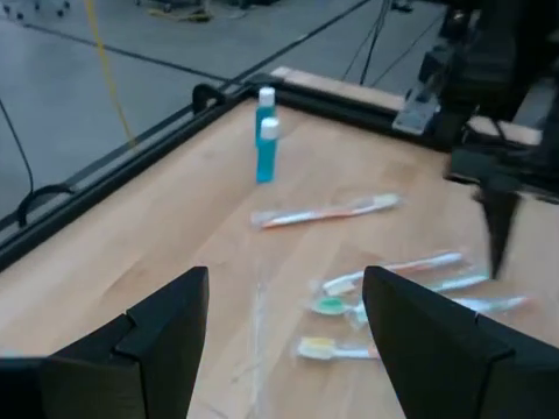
> So how far away from us is point (x=337, y=37) in this picture?
13.0 feet.
> Point (x=236, y=154) is how far from the camera?
2.0 feet.
> Which object, point (x=177, y=336) or point (x=537, y=317), has more distance to the camera?
Point (x=537, y=317).
